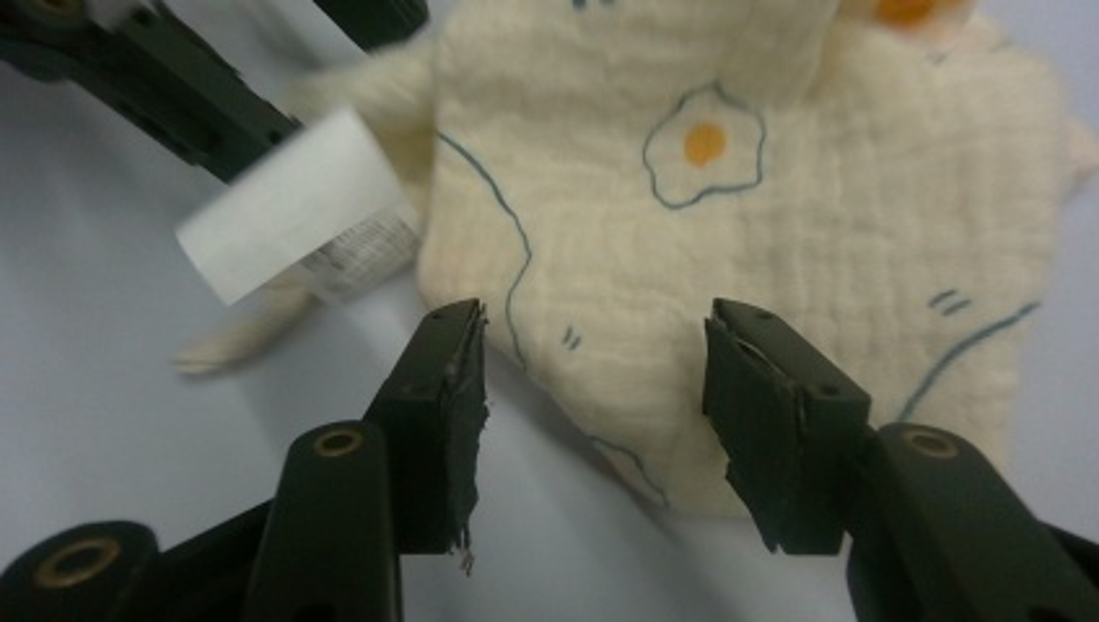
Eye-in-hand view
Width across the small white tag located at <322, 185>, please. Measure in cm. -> 2.0 centimetres
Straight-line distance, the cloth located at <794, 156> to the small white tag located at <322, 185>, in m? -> 0.099 metres
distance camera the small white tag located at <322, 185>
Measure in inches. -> 4.5 inches
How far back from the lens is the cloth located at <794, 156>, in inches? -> 4.7 inches
